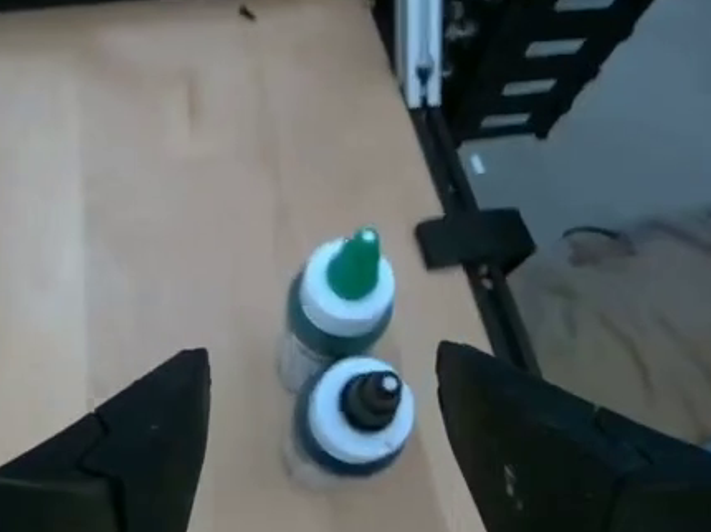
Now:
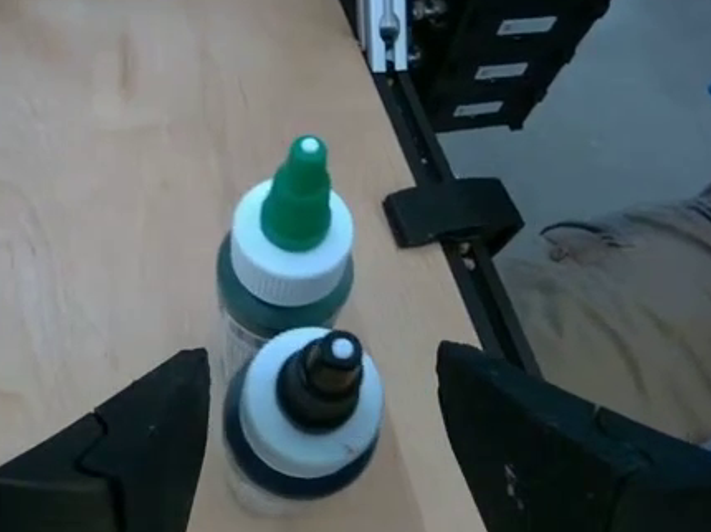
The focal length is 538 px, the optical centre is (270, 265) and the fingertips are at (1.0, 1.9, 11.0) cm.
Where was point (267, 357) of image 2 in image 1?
[332, 377]
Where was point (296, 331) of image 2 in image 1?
[355, 359]
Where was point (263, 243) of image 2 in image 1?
[328, 292]
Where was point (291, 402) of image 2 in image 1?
[348, 410]
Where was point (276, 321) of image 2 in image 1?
[334, 346]
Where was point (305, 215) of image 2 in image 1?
[360, 277]
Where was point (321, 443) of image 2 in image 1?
[367, 440]
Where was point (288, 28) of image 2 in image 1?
[334, 65]
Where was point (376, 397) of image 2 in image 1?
[409, 413]
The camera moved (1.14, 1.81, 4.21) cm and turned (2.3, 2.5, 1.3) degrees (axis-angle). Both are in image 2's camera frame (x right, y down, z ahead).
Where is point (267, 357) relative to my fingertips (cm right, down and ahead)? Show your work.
In image 1: (332, 377)
Lens distortion: small
Without the rotation = (332, 377) rotated by (-2.3, -2.5, -1.3) degrees = (312, 398)
Shift in x = 312 - 267 = 45 px
Pixels from centre = 312 - 270 = 42 px
Depth = (focal length × move right - pixels from centre × move ahead) / shift = (538 × 1.14 - 42 × 4.21) / 45 = (613.32 - 176.82) / 45 = 436.5 / 45 = 9.7 cm
Right of the camera = (x - centre x) × depth / focal length = (267 - 270) × 9.7 / 538 = -0.1 cm
Down from the camera = (y - centre y) × depth / focal length = (357 - 265) × 9.7 / 538 = 1.7 cm
Offset = (right, down, depth) - fingertips = (-0.1, 1.7, 9.7) - (1.0, 1.9, 11.0) = (-1.1, -0.2, -1.3) cm
Is that point where the fingertips would close? yes
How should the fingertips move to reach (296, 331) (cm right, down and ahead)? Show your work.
In image 1: (355, 359)
Lens distortion: small
Without the rotation = (355, 359) rotated by (-2.3, -2.5, -1.3) degrees = (334, 379)
Shift in y = 379 - 331 = 48 px
Pixels from centre = 379 - 265 = 114 px
Depth = (focal length × move down - pixels from centre × move ahead) / shift = (538 × 1.81 - 114 × 4.21) / 48 = (973.78 - 479.94) / 48 = 493.84 / 48 = 10.3 cm
Right of the camera = (x - centre x) × depth / focal length = (296 - 270) × 10.3 / 538 = 0.5 cm
Down from the camera = (y - centre y) × depth / focal length = (331 - 265) × 10.3 / 538 = 1.3 cm
Offset = (right, down, depth) - fingertips = (0.5, 1.3, 10.3) - (1.0, 1.9, 11.0) = (-0.5, -0.6, -0.7) cm
Is that point where the fingertips would close? yes
